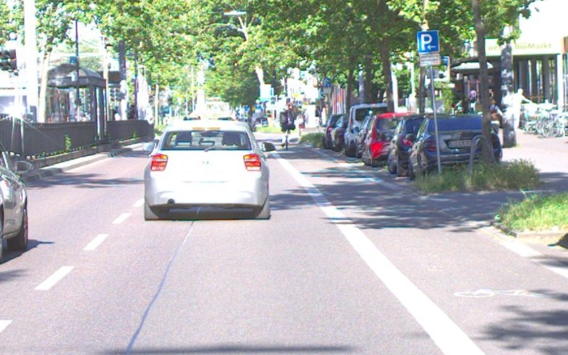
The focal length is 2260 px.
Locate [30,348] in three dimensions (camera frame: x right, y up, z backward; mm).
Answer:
(-1621, -1085, -14451)

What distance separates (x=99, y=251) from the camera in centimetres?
2440

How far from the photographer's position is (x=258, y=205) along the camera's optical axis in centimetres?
3128

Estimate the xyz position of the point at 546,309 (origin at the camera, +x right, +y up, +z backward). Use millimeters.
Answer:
(1996, -996, -17206)

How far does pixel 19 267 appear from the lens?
21965mm

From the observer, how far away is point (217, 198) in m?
30.6

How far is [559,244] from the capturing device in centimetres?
2554

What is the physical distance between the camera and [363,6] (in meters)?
63.6

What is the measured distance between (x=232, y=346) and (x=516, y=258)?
9.41 metres

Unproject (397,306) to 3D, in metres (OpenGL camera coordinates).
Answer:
(0.88, -0.99, -17.48)

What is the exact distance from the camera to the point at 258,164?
30.7 meters

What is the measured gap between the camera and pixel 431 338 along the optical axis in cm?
1505

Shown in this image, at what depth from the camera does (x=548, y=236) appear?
1045 inches
